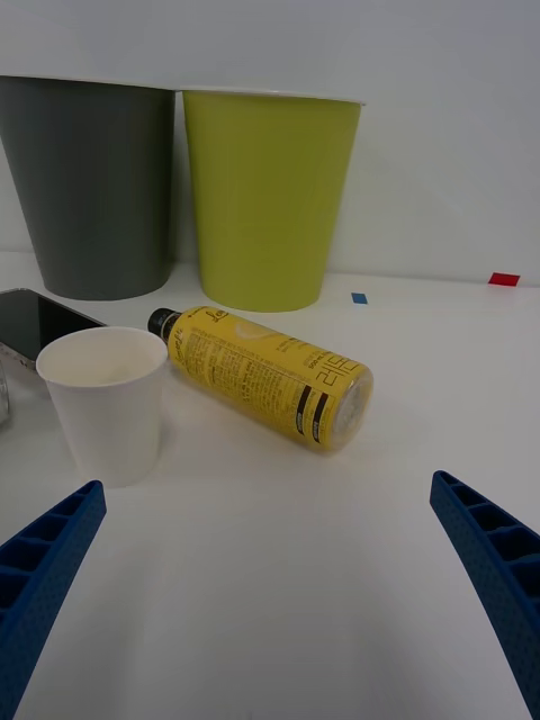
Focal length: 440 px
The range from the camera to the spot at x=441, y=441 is 341 millimeters.
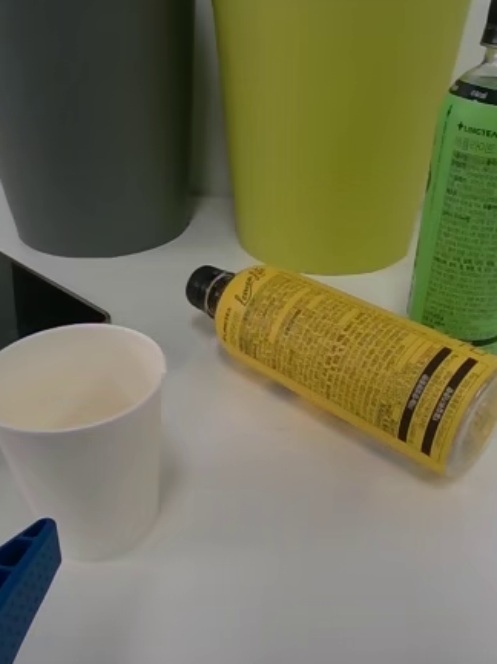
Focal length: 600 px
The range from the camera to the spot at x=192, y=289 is 392 millimeters.
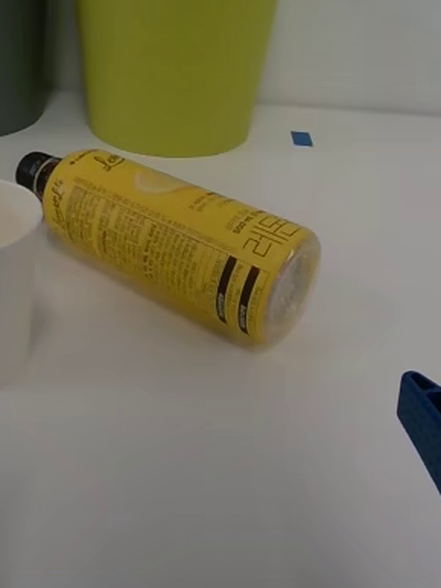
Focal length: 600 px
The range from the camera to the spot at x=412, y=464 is 278 millimeters.
